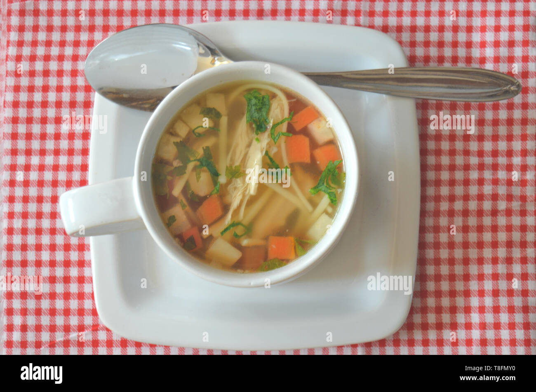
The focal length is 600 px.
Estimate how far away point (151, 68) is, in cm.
29.2
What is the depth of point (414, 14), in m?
0.311
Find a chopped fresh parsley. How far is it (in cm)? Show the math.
Location: (328, 181)
Opposite edges: (325, 193), (335, 160)
Span in pixels = sqrt((335 - 325)^2 + (193 - 160)^2) = 34 px
Physical span ≈ 1.6 cm
Depth = focal length * physical span / span in pixels = 600 * 1.6 / 34 = 28.2 cm
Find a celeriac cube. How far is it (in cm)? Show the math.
Location: (223, 252)
Opposite edges: (208, 248), (239, 257)
Span in pixels = sqrt((239 - 208)^2 + (257 - 248)^2) = 32 px
Physical span ≈ 1.5 cm
Depth = focal length * physical span / span in pixels = 600 * 1.5 / 32 = 28.1 cm
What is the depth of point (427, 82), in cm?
29.0
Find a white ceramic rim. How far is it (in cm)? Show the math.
Location: (183, 99)
Opposite edges: (201, 276), (283, 66)
Span in pixels = sqrt((283 - 201)^2 + (276 - 66)^2) = 225 px
Physical span ≈ 9.8 cm
Depth = focal length * physical span / span in pixels = 600 * 9.8 / 225 = 26.1 cm
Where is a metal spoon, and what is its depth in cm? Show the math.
Location: (200, 56)
Opposite edges: (87, 59), (518, 88)
Span in pixels = sqrt((518 - 87)^2 + (88 - 59)^2) = 432 px
Physical span ≈ 21.1 cm
Depth = focal length * physical span / span in pixels = 600 * 21.1 / 432 = 29.3 cm
